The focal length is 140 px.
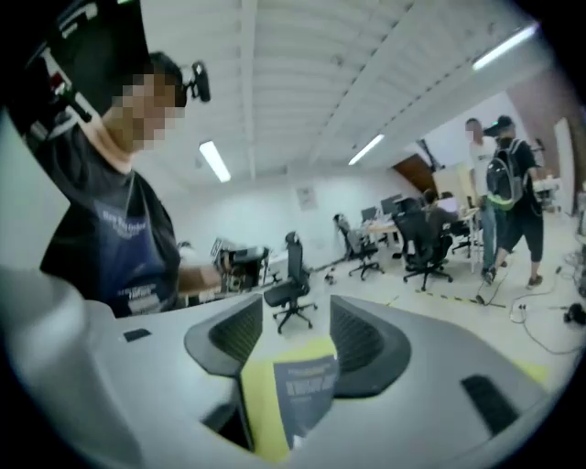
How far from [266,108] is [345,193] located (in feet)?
10.03

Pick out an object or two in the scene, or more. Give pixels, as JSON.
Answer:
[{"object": "book", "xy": [307, 389]}, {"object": "mat", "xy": [260, 407]}]

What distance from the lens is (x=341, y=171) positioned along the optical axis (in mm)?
3959

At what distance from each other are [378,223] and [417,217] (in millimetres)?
1640

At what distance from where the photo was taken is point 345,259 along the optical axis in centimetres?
370.2

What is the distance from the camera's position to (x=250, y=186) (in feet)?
11.46

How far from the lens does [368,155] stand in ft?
12.32

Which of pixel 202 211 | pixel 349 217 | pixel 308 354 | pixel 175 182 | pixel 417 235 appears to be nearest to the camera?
pixel 308 354

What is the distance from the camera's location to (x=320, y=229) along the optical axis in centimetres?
363.2

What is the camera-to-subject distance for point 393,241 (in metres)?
3.14

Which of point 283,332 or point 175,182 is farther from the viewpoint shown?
point 175,182

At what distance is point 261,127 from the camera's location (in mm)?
2025

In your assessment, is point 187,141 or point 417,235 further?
point 187,141

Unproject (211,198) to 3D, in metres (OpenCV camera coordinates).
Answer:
(-2.197, -0.919, 3.279)

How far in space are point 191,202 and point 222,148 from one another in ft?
6.05

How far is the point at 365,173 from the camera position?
4204mm

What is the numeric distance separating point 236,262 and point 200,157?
2970mm

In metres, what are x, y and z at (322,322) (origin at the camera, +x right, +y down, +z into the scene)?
(0.343, 1.097, 1.512)
